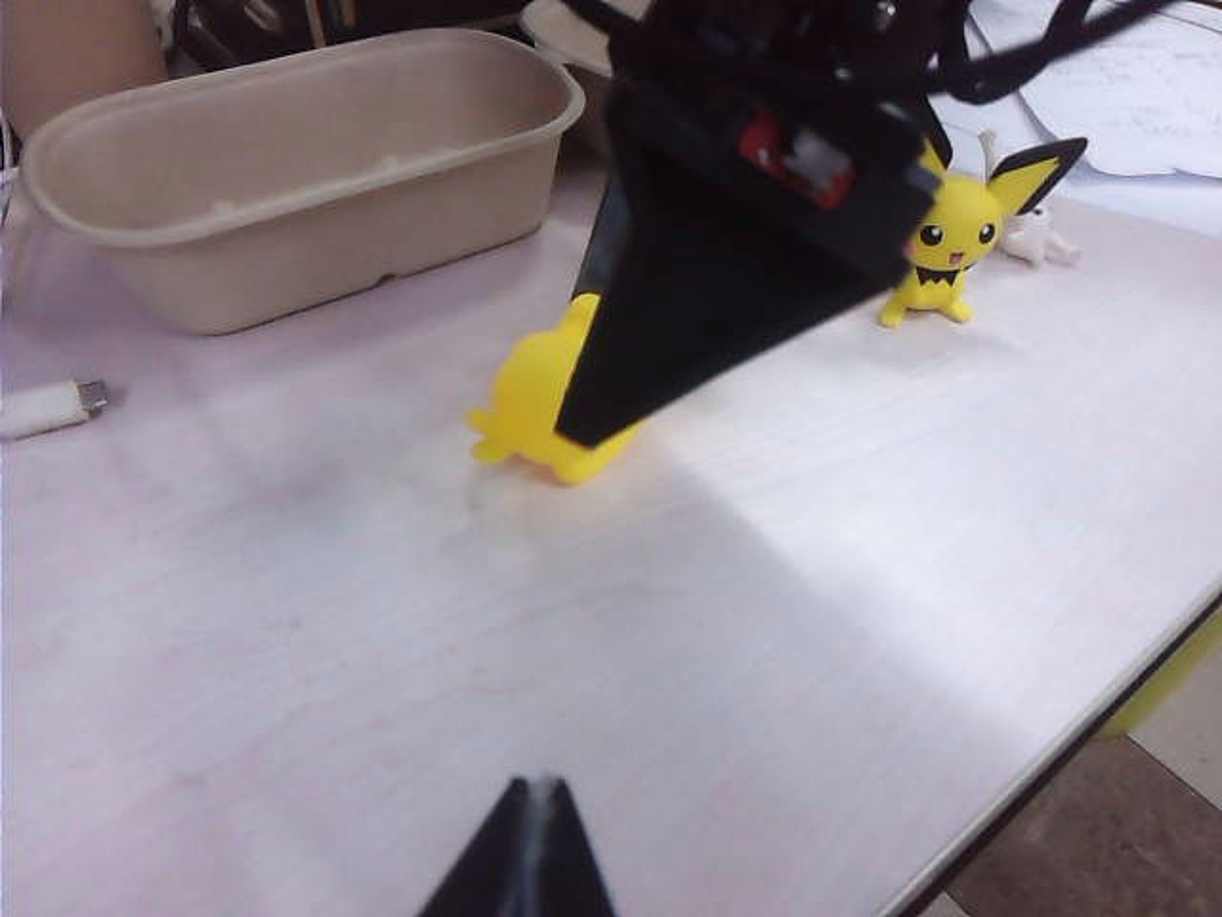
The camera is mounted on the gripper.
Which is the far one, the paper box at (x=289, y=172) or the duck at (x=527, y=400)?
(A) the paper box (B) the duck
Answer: A
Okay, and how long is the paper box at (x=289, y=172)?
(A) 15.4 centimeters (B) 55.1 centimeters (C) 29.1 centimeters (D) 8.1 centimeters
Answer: A
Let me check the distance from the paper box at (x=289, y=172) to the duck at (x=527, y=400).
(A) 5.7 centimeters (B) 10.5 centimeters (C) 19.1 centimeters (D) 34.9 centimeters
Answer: C
